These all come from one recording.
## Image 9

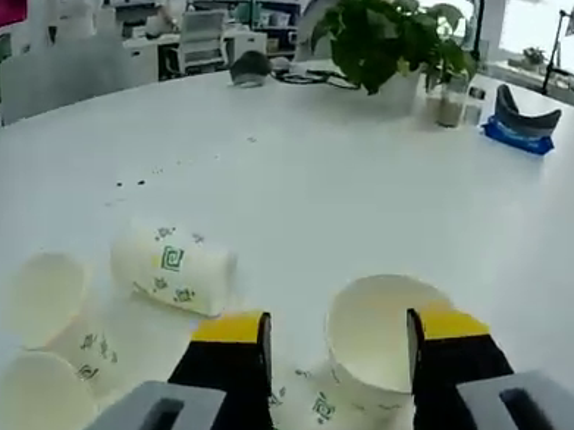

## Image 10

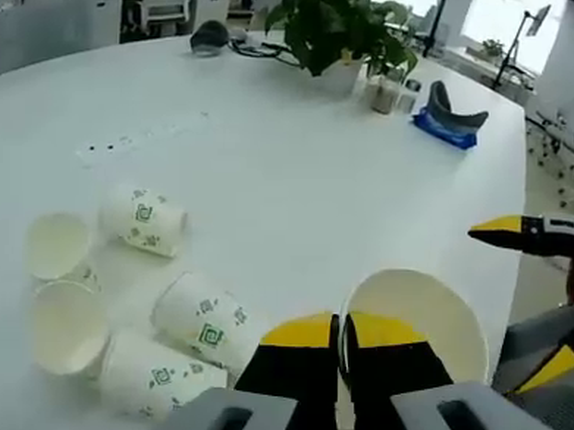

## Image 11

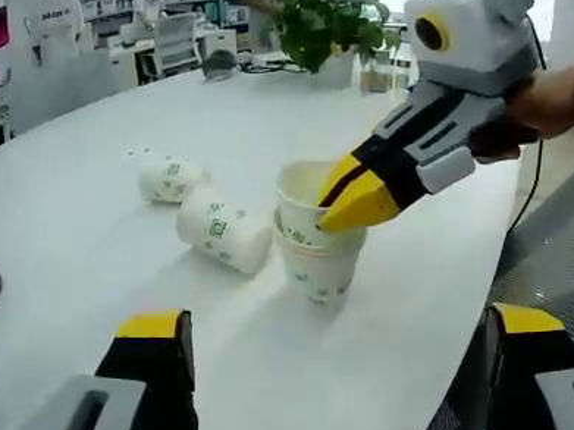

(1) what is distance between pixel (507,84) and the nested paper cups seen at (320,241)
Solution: Around 15.6 centimetres, point to point.
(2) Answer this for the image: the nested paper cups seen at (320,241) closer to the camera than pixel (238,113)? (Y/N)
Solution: Y
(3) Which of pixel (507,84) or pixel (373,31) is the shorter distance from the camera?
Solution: Pixel (507,84), it seems.
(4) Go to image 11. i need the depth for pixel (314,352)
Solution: The camera is 24.6 centimetres from pixel (314,352).
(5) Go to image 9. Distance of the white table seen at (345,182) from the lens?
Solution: I'd say 40.3 centimetres.
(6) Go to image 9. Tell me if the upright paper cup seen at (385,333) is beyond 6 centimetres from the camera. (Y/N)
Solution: Y
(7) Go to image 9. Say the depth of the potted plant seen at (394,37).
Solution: Estimated at 49.6 centimetres.
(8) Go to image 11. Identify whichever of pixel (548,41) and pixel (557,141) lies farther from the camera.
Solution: That would be pixel (548,41).
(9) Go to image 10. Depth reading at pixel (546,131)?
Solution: Roughly 276.7 centimetres.
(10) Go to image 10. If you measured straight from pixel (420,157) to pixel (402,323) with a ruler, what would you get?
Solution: I'd say 57.2 centimetres.
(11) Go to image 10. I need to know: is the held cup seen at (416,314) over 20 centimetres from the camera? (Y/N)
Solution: N
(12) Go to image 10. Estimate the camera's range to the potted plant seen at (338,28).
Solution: 56.8 centimetres.
